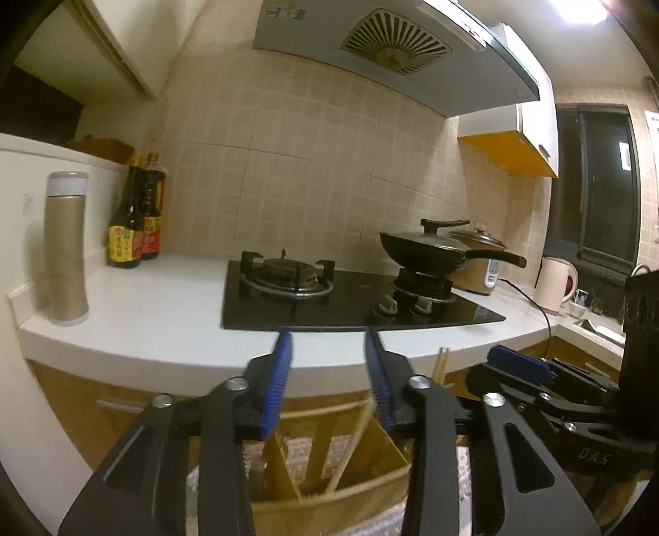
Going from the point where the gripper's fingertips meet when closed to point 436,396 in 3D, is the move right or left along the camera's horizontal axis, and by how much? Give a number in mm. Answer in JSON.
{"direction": "right", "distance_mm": 34}

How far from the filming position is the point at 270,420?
0.230 feet

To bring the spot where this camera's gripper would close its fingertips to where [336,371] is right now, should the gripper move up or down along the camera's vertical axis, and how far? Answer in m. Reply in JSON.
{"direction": "down", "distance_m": 0.089}

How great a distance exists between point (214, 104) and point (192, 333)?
731 mm

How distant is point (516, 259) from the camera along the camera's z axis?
1.435 ft

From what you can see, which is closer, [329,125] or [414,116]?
[329,125]

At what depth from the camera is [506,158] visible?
98.7cm

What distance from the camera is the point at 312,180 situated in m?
0.81

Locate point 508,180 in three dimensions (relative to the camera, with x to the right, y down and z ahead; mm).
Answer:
(1100, -573, 1193)

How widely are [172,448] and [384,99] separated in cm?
109.6

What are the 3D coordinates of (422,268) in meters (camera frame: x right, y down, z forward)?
(0.259, -0.016, 0.671)

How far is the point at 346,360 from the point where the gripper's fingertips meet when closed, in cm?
20.6

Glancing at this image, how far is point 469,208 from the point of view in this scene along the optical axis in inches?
43.58

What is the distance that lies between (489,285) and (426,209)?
0.42 metres

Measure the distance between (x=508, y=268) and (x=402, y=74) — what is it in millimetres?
1179

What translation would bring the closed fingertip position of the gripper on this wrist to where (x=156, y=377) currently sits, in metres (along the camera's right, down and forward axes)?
(-0.200, 0.084, 0.095)

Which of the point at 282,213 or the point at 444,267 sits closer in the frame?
the point at 444,267

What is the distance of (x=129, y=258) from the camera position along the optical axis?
17.88 inches

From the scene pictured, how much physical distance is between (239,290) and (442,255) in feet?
1.63

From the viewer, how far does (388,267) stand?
101.1 centimetres

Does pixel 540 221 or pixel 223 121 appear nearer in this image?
pixel 223 121

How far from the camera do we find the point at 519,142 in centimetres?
75.9

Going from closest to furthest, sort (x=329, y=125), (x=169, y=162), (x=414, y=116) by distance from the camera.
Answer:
(x=169, y=162), (x=329, y=125), (x=414, y=116)

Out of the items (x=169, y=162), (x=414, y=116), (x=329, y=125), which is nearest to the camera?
(x=169, y=162)

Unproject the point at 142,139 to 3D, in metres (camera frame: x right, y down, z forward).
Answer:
(-0.589, -0.422, 0.555)

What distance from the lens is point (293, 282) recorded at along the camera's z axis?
0.54 m

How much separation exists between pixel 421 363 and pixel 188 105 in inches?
36.93
